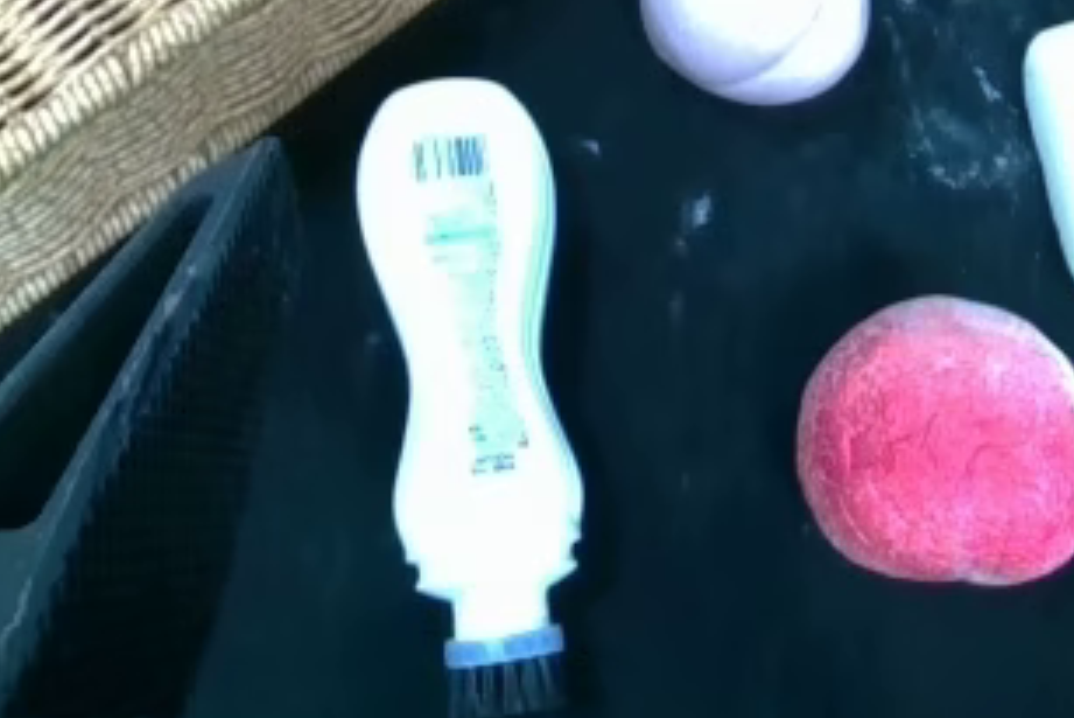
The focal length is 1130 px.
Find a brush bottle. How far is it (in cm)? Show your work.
Pixel: (474, 362)
Endpoints: (445, 78), (499, 664)
Span in the image = √((499 - 445)² + (664 - 78)²) = 588 px
Real span ≈ 13.7 cm
Distance from the camera = focal length · real span / span in the image = 1130 · 13.7 / 588 = 26.3 cm
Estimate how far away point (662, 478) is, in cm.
29.0
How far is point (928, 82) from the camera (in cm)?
34.4
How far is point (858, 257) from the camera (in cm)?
32.0
